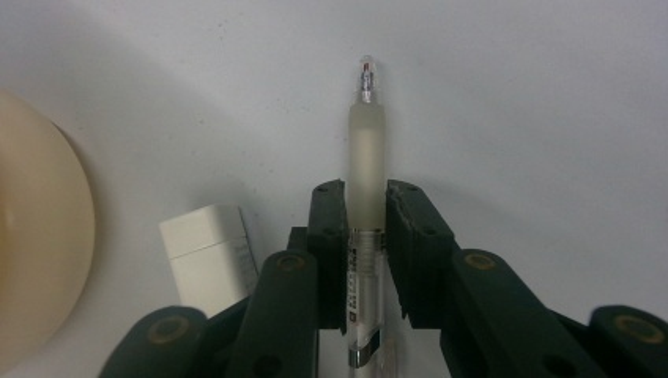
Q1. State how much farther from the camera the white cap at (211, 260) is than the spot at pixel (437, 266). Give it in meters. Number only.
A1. 0.027

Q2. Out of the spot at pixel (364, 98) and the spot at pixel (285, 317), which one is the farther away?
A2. spot at pixel (364, 98)

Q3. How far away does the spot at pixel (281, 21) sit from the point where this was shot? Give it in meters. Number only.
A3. 0.112

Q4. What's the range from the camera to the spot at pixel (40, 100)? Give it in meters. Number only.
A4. 0.122

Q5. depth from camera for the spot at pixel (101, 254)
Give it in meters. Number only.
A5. 0.122

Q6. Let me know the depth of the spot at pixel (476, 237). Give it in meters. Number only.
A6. 0.108

